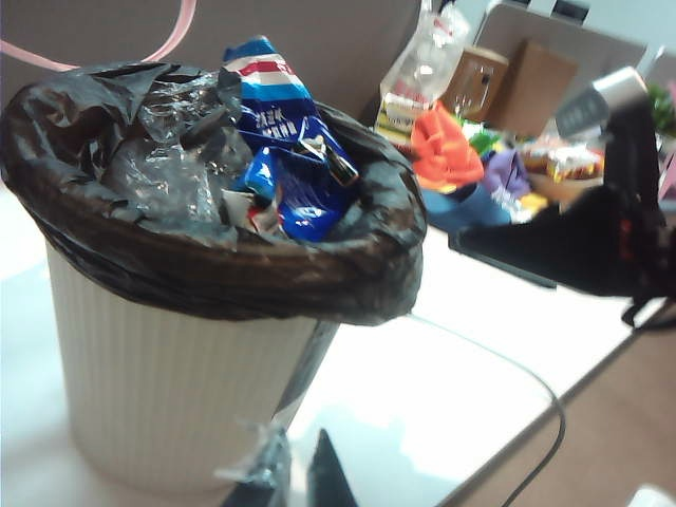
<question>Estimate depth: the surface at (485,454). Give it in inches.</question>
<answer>19.6 inches</answer>
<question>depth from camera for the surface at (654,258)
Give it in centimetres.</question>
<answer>25.1 centimetres</answer>
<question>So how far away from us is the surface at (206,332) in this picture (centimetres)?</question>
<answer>25.2 centimetres</answer>
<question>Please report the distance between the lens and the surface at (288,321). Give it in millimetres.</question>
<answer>265 millimetres</answer>
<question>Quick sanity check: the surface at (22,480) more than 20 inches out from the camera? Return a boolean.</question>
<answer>False</answer>
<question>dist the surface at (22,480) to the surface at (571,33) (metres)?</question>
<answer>1.716 metres</answer>
